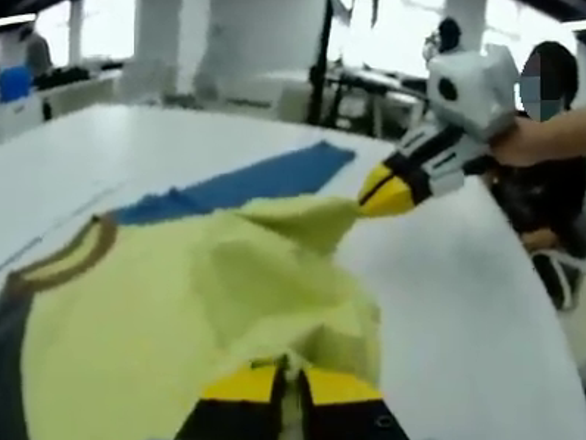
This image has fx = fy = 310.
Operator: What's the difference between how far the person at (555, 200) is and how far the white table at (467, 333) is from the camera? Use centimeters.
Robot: I'd say 46.4 centimeters.
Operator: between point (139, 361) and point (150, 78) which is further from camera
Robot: Point (150, 78) lies farther out.
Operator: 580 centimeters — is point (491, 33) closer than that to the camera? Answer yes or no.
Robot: Yes
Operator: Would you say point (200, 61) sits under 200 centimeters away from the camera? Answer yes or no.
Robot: No
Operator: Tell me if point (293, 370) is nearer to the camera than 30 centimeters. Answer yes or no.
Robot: Yes
